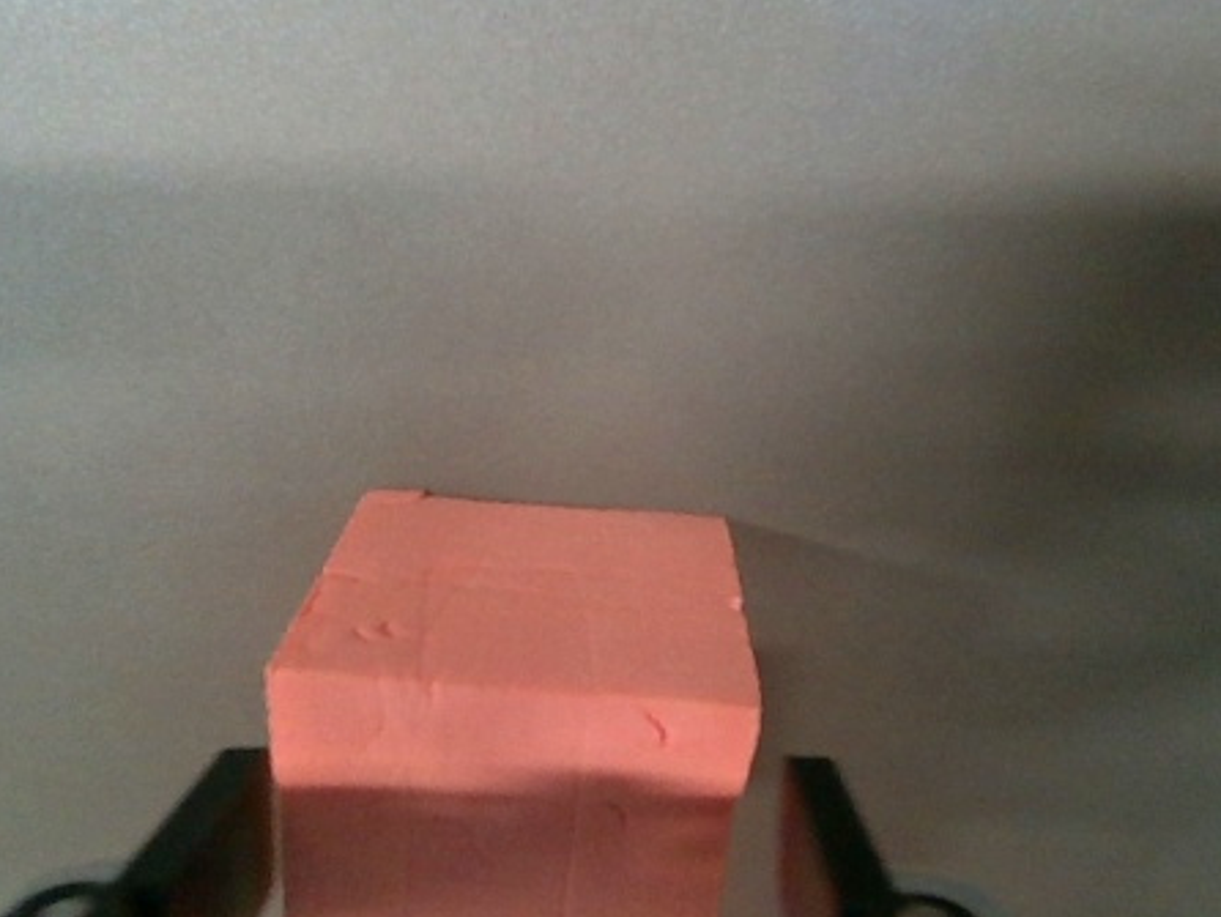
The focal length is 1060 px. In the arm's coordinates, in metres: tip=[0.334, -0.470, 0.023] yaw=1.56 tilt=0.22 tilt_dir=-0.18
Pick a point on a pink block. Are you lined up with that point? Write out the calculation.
Pink block: pixel (516, 685)
Going straight down, the gripper lands at: (527, 826)
Gap right in the picture ≈ 0.003 m
Gap up in the picture ≈ 0.041 m
Picture right, in the arm's axes = (cos(yaw), sin(yaw)) = (cos(1.56), sin(1.56)) = (0.011, 1.000)
Picture up, in the arm's axes = (-sin(yaw), cos(yaw)) = (-1.000, 0.011)
Move = gap right * picture right + gap up * picture up = 0.003 * (0.011, 1.000) + 0.041 * (-1.000, 0.011) = (-0.041, 0.003) m
New position = tip + move = (0.334, -0.470) + (-0.041, 0.003) = (0.293, -0.467) m
Length of the move = sqrt((-0.041)^2 + 0.003^2) = 0.041 m
Lined up (within 0.02 m)? 0.041 >= 0.02, so no
